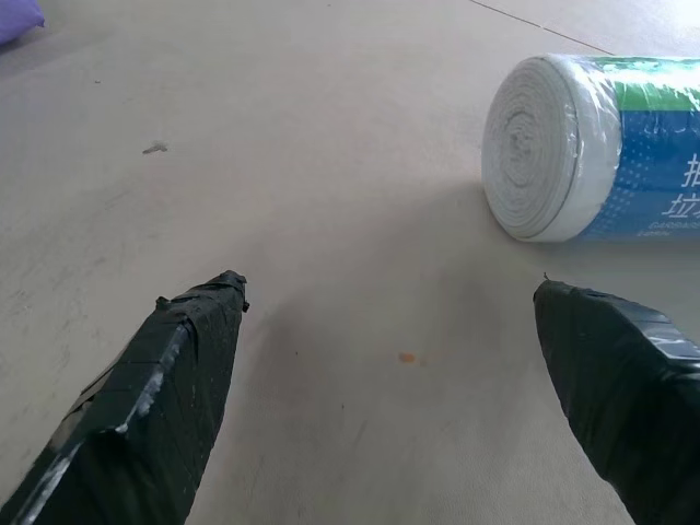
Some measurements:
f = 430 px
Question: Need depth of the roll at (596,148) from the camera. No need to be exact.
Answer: 113 millimetres

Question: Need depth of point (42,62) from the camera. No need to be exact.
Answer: 195 millimetres

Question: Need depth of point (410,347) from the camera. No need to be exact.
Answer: 117 millimetres

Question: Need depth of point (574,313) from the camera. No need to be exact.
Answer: 84 millimetres

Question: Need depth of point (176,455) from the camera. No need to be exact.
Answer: 63 millimetres

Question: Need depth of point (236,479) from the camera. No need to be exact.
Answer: 94 millimetres

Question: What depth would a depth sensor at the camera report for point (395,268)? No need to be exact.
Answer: 133 millimetres

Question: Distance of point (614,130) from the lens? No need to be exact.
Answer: 113 millimetres

